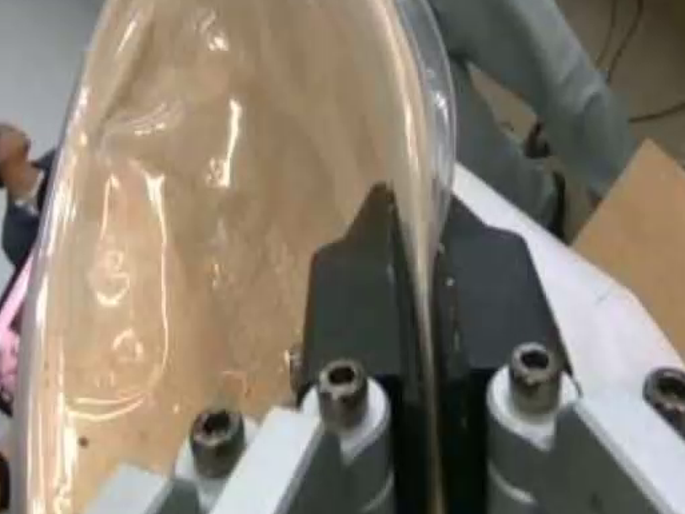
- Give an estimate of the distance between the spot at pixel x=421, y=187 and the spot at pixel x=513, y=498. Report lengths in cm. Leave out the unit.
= 4.8
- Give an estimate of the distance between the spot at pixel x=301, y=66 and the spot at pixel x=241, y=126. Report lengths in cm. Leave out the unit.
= 2.9
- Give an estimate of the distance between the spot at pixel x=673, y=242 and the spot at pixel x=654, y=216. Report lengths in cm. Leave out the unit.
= 3.3
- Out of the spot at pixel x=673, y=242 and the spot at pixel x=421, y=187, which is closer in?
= spot at pixel x=421, y=187
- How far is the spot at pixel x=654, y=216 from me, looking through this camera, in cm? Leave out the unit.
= 54.8
